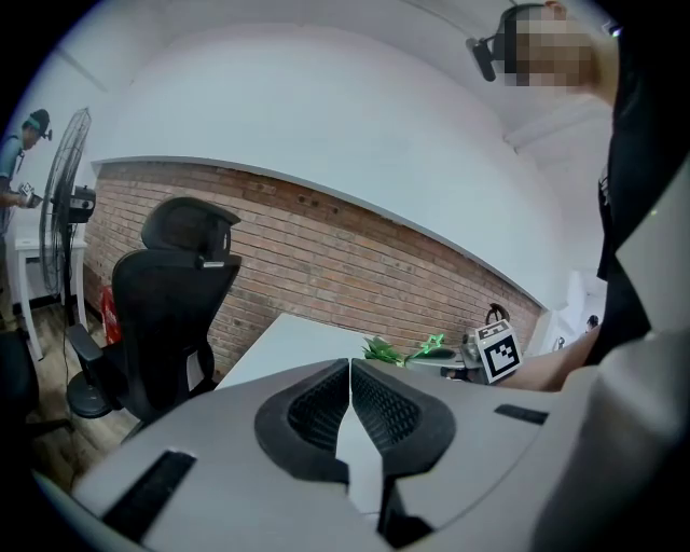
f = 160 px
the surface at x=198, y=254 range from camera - 0.37 meters.
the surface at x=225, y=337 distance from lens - 0.83 meters.
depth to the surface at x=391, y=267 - 0.96 meters.
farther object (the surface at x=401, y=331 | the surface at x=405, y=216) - The surface at x=401, y=331.
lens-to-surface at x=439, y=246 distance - 1.00 meters.
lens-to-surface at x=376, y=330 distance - 0.98 meters.
